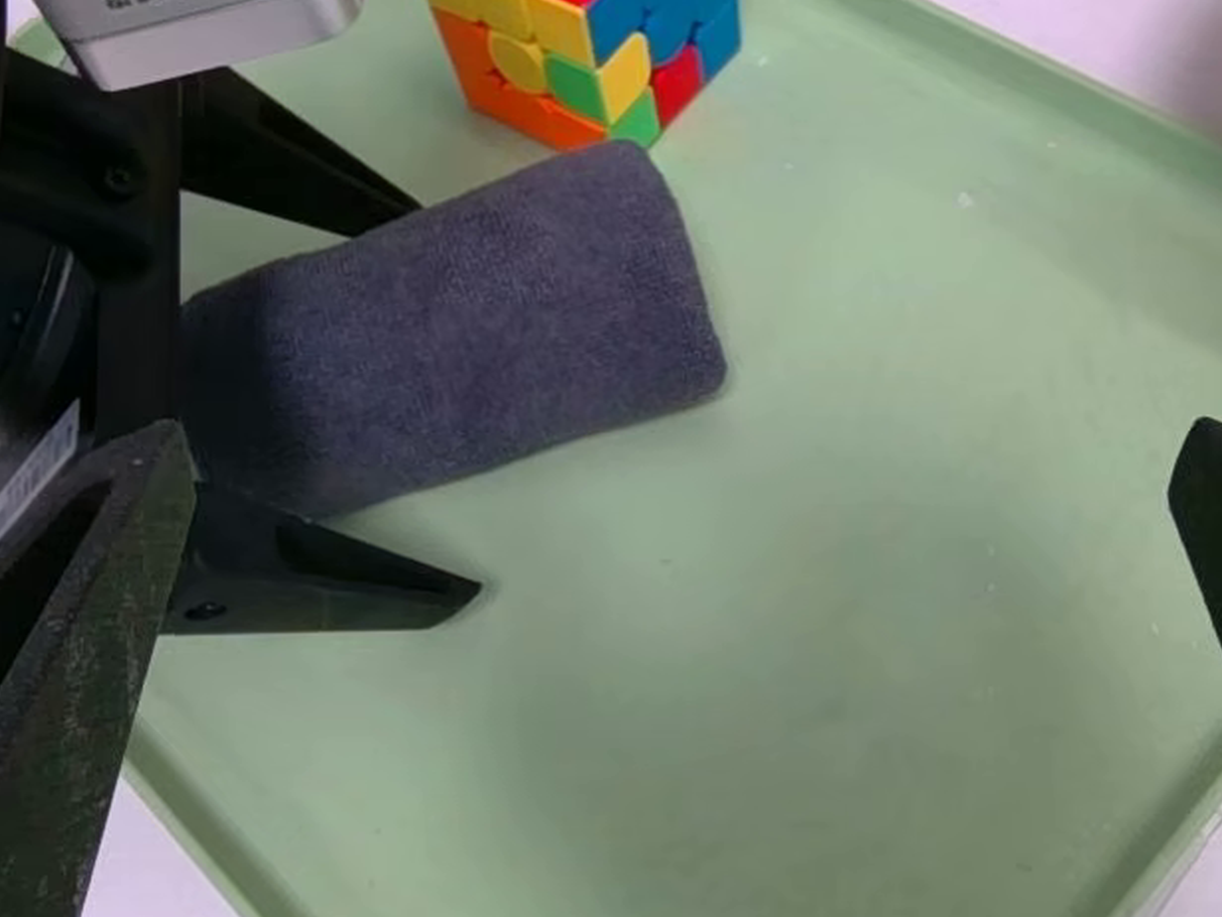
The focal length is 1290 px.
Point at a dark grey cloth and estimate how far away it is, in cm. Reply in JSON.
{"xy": [419, 354], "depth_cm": 26.6}
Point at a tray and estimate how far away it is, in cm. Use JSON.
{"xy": [691, 844], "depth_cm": 25.1}
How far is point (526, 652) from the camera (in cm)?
27.6
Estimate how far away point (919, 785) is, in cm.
24.8
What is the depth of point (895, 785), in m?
0.249
